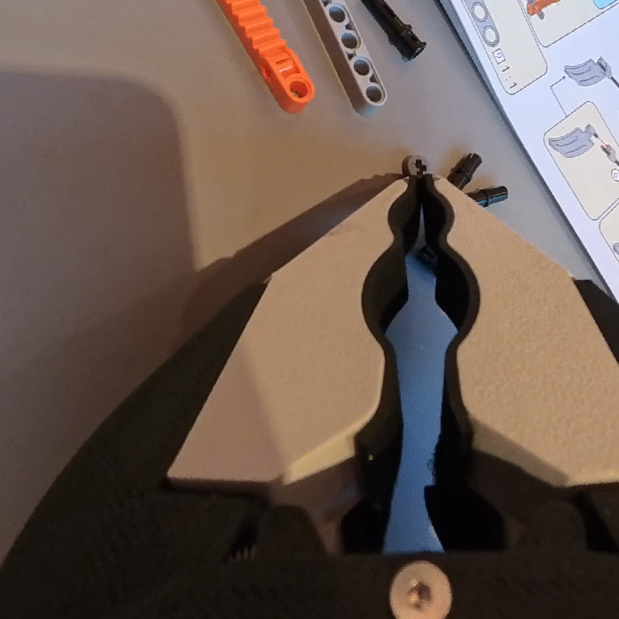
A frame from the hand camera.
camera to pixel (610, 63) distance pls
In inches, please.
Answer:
approx. 7in
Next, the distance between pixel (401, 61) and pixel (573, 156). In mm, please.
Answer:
approx. 71mm
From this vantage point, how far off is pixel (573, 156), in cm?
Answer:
approx. 16cm
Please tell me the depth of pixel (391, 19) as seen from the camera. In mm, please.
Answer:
approx. 144mm
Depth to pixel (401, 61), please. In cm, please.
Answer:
approx. 15cm
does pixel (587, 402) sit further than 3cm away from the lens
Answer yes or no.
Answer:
yes
